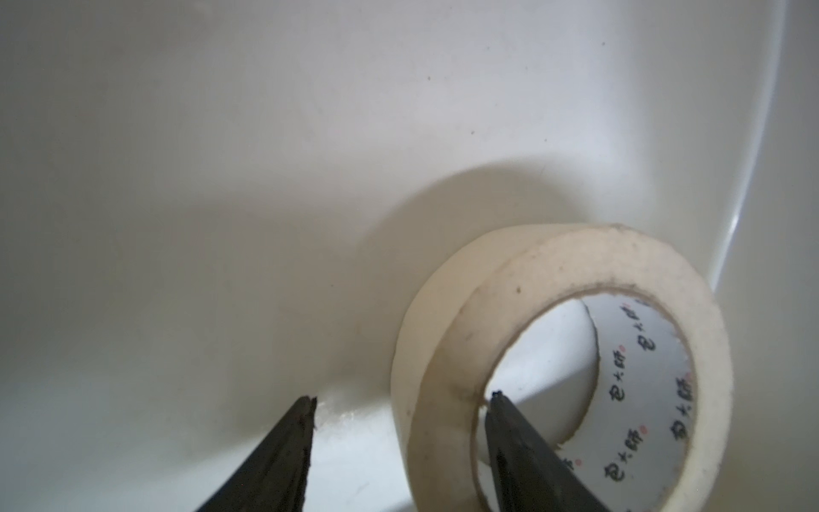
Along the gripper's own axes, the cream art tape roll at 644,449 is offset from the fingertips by 8.7 cm right, 2.0 cm down and 0.1 cm forward.
